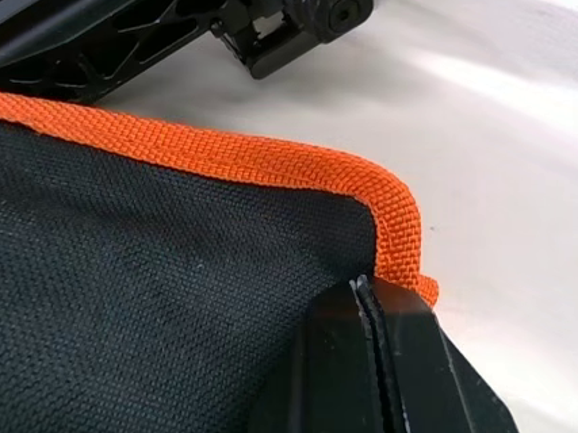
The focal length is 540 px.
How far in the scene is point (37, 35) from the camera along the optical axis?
0.117 m

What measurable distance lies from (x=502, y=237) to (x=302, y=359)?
0.083 metres

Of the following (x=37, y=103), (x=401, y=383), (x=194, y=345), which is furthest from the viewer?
(x=37, y=103)

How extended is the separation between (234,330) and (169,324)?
11mm

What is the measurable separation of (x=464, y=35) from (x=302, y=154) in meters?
0.118

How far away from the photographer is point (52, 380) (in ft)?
0.257

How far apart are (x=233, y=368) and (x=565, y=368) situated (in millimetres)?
74

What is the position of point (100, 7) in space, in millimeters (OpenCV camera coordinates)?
(-40, -45, 117)

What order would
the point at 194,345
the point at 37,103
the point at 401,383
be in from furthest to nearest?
the point at 37,103 > the point at 194,345 > the point at 401,383

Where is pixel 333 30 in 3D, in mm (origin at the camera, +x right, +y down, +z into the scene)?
(9, -39, 113)

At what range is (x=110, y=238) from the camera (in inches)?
3.73

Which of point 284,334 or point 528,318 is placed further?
point 528,318

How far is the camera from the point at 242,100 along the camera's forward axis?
0.153 m

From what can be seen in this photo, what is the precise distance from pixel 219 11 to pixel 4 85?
0.169ft

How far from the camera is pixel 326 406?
60 mm

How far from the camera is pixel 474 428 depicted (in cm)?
5.9

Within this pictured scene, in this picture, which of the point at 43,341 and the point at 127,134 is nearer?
the point at 43,341

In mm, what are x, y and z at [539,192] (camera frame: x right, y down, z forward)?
(70, -7, 147)

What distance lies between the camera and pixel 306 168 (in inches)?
4.25

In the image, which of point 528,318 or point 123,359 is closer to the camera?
point 123,359

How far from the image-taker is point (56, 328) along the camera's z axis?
0.270 feet

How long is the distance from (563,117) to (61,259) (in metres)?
0.158

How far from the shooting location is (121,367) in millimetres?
81
